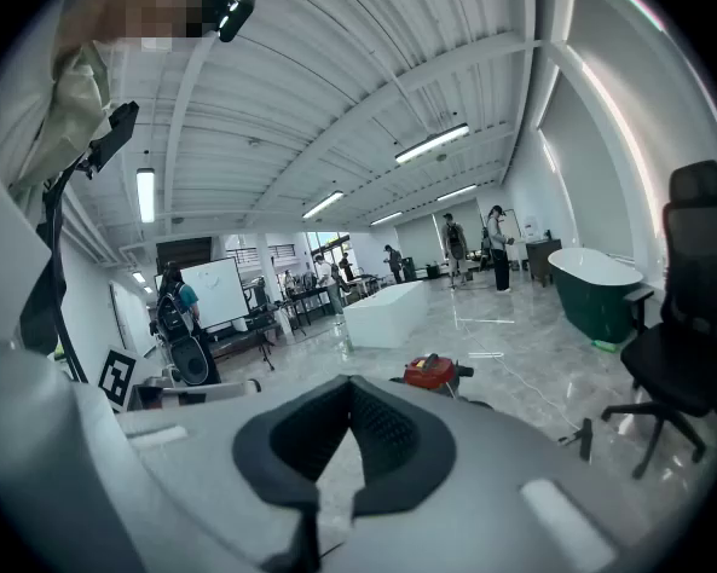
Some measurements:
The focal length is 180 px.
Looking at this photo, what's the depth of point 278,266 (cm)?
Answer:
492.6cm
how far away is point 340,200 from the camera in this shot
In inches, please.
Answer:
168.6in
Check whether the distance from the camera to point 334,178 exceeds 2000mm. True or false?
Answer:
True
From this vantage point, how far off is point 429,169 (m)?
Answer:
3.702m
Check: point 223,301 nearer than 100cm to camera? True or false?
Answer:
False
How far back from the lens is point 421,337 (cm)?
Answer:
223.3cm
